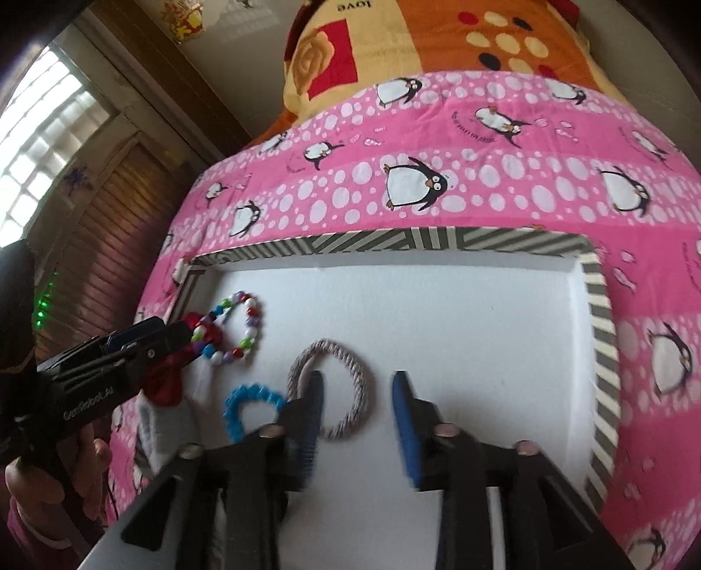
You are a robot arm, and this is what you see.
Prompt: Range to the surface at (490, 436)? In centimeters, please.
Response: 11.8 centimeters.

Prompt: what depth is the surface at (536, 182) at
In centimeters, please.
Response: 15.7 centimeters.

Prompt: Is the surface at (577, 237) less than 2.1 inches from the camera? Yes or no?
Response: No.

